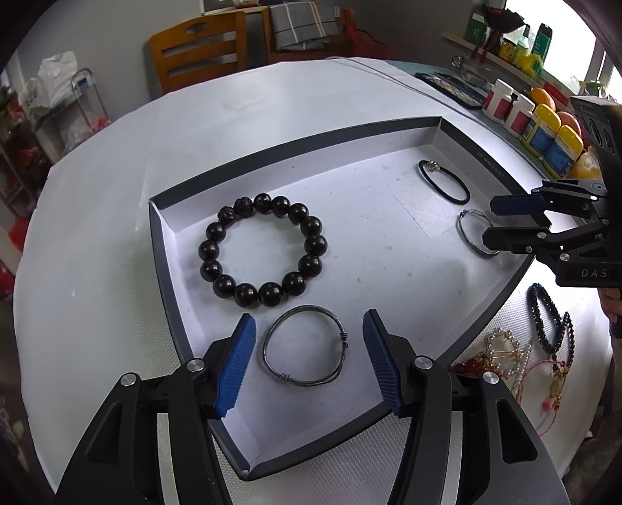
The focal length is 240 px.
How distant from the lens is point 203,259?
147mm

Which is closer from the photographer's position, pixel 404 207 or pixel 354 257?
pixel 354 257

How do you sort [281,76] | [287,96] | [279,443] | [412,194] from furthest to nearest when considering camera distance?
[281,76] > [287,96] > [412,194] > [279,443]

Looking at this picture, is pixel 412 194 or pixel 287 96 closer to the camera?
pixel 412 194

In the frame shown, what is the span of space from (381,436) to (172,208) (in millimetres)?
200

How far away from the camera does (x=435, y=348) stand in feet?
0.427

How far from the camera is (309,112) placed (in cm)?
26.8

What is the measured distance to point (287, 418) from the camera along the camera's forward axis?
11.0cm

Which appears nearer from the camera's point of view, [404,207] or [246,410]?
[246,410]

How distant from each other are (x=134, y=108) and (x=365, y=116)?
1.142 m

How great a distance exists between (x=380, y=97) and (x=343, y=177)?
0.225 metres

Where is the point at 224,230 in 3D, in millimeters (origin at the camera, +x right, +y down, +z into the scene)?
(-60, -15, 160)

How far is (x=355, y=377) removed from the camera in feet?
0.400

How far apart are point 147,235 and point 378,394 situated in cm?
20.7

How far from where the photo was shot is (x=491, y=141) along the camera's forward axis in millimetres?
285

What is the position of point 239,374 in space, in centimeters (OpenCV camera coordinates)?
(-2.9, 4.9, 8.6)

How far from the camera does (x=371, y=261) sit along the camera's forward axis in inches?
6.29

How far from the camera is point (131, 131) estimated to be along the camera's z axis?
0.266 metres

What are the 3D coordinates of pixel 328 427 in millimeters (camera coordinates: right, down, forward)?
(10, 96, 108)

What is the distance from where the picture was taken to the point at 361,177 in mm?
202

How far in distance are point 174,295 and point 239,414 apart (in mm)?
76

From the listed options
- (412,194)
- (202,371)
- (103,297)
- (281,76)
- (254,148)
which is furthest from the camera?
(281,76)

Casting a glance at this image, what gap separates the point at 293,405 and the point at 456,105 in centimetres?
52.3
